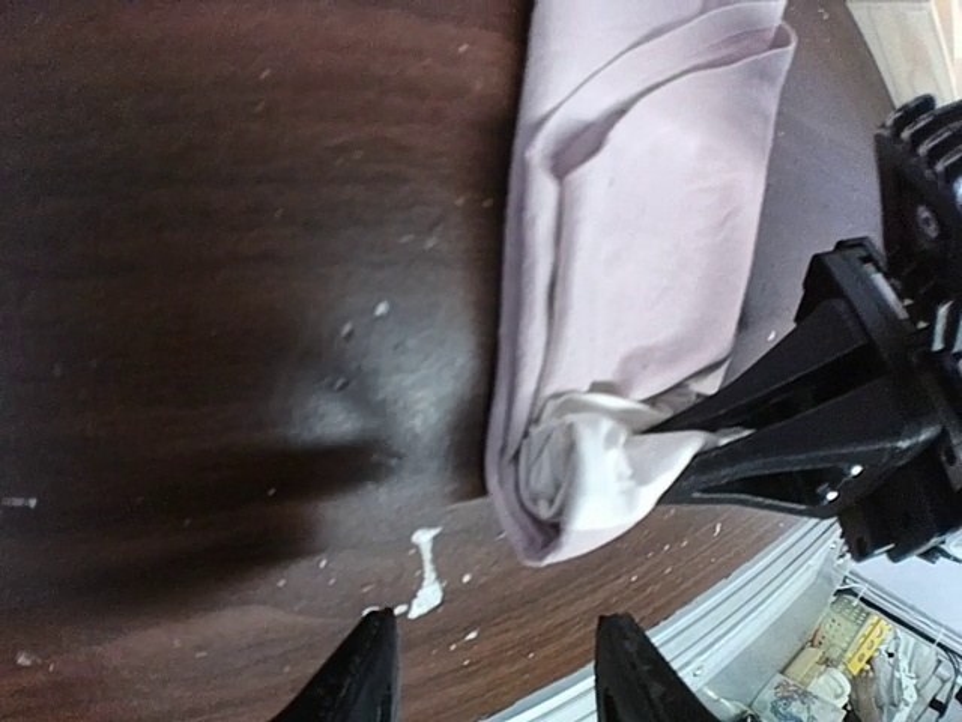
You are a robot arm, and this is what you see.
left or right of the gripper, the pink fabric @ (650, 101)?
right
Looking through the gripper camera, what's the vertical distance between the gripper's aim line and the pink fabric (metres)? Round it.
up: 0.10
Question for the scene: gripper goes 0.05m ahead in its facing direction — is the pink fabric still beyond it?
Yes
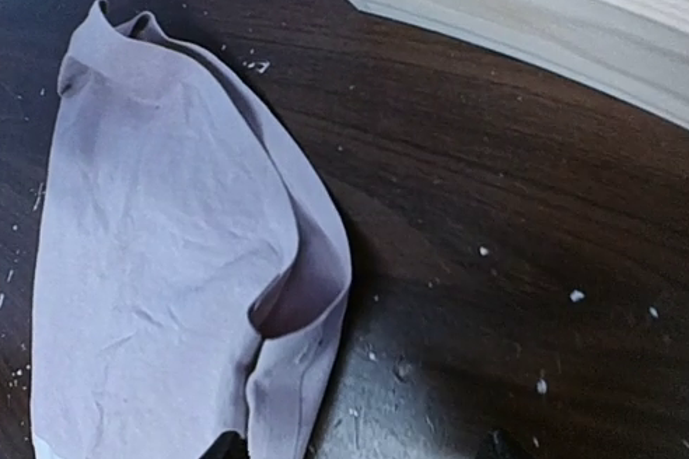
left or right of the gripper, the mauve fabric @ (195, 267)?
left
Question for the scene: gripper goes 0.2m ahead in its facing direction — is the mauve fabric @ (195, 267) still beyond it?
No
